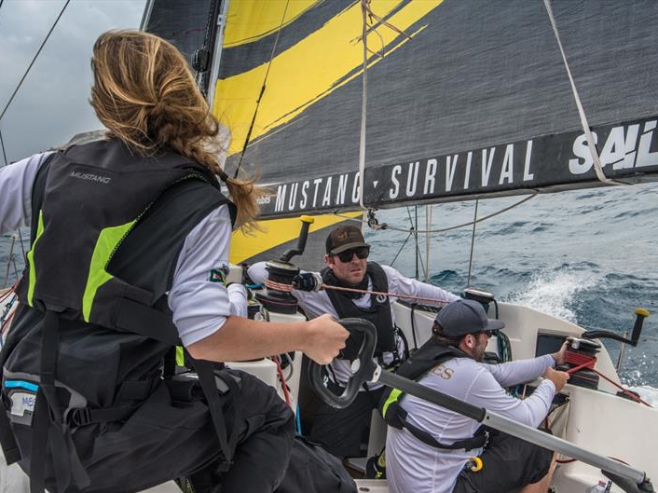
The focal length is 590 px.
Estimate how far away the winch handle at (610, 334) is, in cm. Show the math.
Edge pixels: (582, 337), (648, 310)
Real size ≈ 28.9 cm
Apparent size = √((648 − 582)² + (337 − 310)²) = 71 px
Distance from the camera = focal length × real size ÷ apparent size = 590 × 28.9 ÷ 71 = 240.2 cm
